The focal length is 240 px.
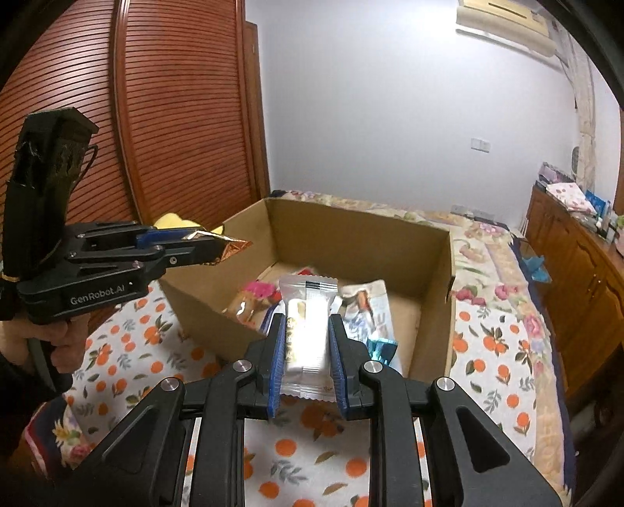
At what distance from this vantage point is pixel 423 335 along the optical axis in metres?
0.253

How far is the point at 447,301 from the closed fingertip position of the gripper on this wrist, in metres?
0.146

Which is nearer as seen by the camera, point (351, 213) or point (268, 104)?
point (351, 213)

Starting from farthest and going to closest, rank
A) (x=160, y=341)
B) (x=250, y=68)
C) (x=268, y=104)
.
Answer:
(x=268, y=104), (x=250, y=68), (x=160, y=341)

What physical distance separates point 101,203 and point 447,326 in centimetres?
95.6

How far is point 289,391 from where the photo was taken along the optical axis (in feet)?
0.343

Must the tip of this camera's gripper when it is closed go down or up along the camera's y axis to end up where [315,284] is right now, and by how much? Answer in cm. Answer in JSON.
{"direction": "up", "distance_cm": 2.2}

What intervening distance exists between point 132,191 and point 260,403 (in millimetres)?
899

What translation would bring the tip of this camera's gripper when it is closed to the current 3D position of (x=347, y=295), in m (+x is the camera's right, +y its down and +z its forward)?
(0.061, 0.017, 0.218)

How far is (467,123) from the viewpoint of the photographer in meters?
1.340

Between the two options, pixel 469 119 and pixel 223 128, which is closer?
pixel 223 128

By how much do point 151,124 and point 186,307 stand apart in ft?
2.703

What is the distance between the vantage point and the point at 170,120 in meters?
0.722

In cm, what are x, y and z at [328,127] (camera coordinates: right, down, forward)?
(20.2, -114.7, 187.4)

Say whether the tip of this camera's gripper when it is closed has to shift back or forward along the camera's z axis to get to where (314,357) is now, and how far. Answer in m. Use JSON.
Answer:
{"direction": "back", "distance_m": 0.020}

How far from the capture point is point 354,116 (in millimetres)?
1725

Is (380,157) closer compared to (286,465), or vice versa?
(286,465)

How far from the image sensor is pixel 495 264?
2.729 feet

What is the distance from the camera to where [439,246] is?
0.980 feet

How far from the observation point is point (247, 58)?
93.5 cm

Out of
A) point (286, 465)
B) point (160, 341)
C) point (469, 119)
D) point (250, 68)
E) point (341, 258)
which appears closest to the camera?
point (286, 465)

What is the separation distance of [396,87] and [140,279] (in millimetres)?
2071

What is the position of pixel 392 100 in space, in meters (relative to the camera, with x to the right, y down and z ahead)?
(0.691, -1.262, 1.520)

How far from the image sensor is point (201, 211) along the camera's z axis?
1014 mm

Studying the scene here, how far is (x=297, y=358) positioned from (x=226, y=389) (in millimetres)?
48

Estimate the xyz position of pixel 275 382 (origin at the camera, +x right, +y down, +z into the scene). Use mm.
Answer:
(-11, 45, 78)

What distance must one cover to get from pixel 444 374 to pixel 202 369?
0.895 ft
